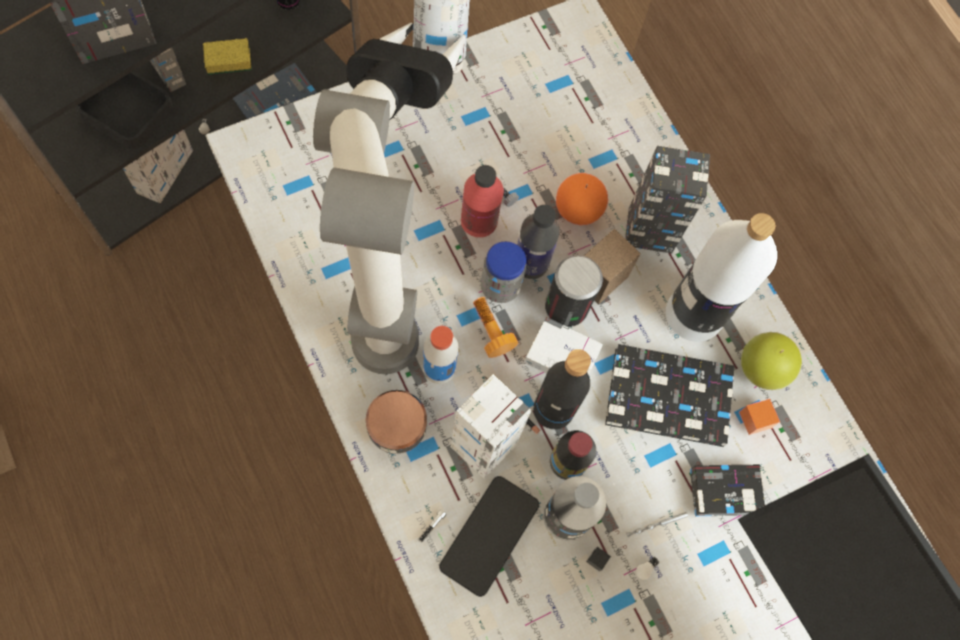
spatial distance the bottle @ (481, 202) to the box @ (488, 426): 36 centimeters.
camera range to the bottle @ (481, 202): 140 centimeters.
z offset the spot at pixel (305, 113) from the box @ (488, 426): 36 centimeters.
